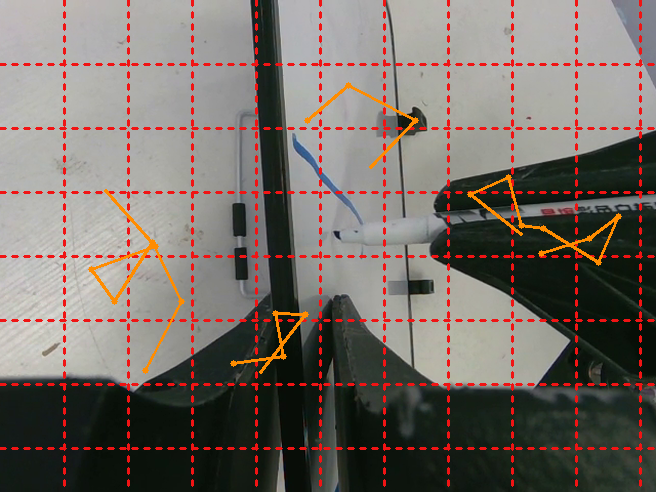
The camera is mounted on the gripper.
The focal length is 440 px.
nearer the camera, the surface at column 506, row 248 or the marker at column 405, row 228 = surface at column 506, row 248
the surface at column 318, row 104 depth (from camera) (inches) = 6
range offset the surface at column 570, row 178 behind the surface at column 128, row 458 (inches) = 3
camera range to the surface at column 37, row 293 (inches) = 12
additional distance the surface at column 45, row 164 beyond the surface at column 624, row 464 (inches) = 11
